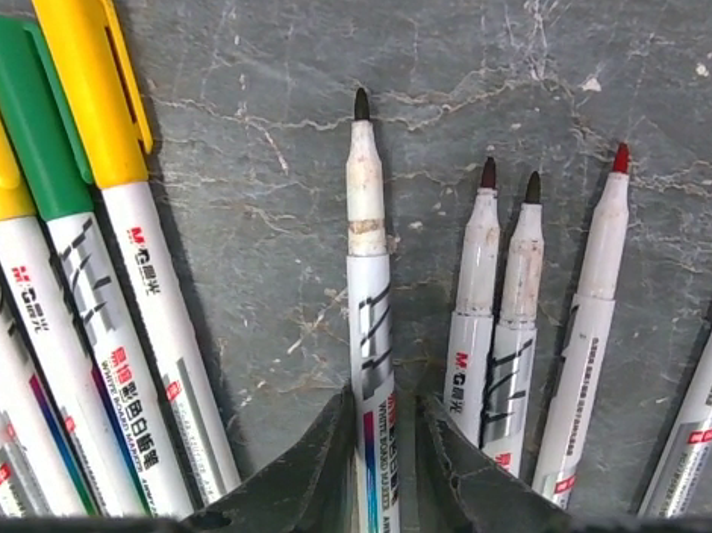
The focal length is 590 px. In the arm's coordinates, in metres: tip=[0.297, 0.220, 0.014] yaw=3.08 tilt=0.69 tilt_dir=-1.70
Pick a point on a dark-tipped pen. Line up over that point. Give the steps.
Dark-tipped pen: pixel (532, 197)
Spot straight below the gripper: (384, 413)
Error right in the picture: about 0.034 m
Error up in the picture: about 0.053 m
Picture right, in the arm's axes = (cos(yaw), sin(yaw)) = (cos(3.08), sin(3.08)) = (-0.998, 0.062)
Picture up, in the arm's axes = (-sin(yaw), cos(yaw)) = (-0.062, -0.998)
Move = error right * picture right + error up * picture up = 0.034 * (-0.998, 0.062) + 0.053 * (-0.062, -0.998) = (-0.037, -0.051) m
Target = tip + move = (0.297, 0.220) + (-0.037, -0.051) = (0.260, 0.169) m
Length of the move = sqrt((-0.037)^2 + (-0.051)^2) = 0.063 m
Lined up before the move (within 0.02 m)? 0.063 >= 0.02, so no
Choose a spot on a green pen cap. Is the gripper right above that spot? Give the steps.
Green pen cap: pixel (9, 46)
Spot straight below the gripper: (384, 413)
Error right in the picture: about -0.076 m
Error up in the picture: about 0.081 m
Picture right, in the arm's axes = (cos(yaw), sin(yaw)) = (cos(3.08), sin(3.08)) = (-0.998, 0.062)
Picture up, in the arm's axes = (-sin(yaw), cos(yaw)) = (-0.062, -0.998)
Move = error right * picture right + error up * picture up = -0.076 * (-0.998, 0.062) + 0.081 * (-0.062, -0.998) = (0.071, -0.086) m
Target = tip + move = (0.297, 0.220) + (0.071, -0.086) = (0.368, 0.134) m
Length of the move = sqrt(0.071^2 + (-0.086)^2) = 0.112 m
Lined up (within 0.02 m)? 0.112 >= 0.02, so no
